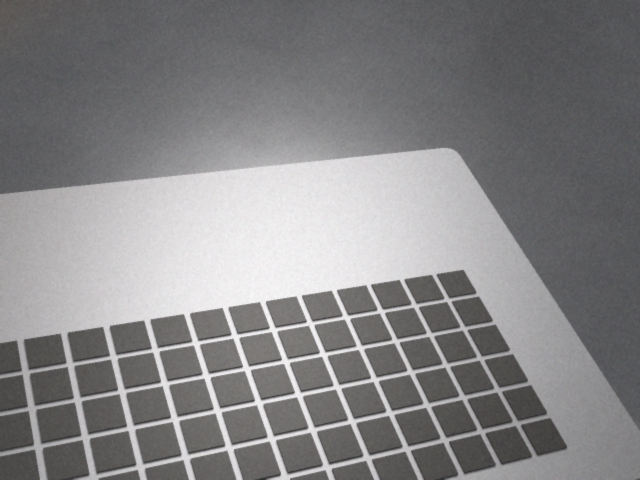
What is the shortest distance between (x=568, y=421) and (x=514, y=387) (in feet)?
0.095

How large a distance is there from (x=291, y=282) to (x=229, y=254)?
0.035 meters

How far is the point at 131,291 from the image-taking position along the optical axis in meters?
0.443

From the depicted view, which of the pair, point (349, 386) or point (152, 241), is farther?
point (152, 241)

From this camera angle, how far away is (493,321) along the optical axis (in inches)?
18.51

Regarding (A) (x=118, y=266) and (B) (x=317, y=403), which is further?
(A) (x=118, y=266)

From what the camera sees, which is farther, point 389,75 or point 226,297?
point 389,75

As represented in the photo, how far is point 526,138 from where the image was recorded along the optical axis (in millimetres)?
605

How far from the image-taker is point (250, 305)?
448 mm

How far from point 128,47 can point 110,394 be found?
0.278 metres

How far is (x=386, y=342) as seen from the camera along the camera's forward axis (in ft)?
1.470

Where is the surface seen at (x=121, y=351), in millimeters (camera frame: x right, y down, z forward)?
(-90, 50, 416)

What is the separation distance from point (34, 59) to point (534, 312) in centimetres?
33.9

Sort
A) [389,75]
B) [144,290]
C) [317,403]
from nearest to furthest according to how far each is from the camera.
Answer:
[317,403]
[144,290]
[389,75]

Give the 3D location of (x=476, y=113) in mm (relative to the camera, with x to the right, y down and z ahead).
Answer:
(104, -84, 615)

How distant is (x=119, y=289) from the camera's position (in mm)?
442

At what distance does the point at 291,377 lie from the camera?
42.4cm

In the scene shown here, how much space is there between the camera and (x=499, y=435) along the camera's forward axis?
1.378ft

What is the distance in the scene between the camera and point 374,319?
456mm

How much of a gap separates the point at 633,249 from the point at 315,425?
0.807ft

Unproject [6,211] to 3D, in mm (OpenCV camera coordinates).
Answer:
(-158, -14, 465)

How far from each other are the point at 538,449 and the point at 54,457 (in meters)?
0.212

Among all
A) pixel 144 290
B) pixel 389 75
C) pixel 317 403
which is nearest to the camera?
pixel 317 403
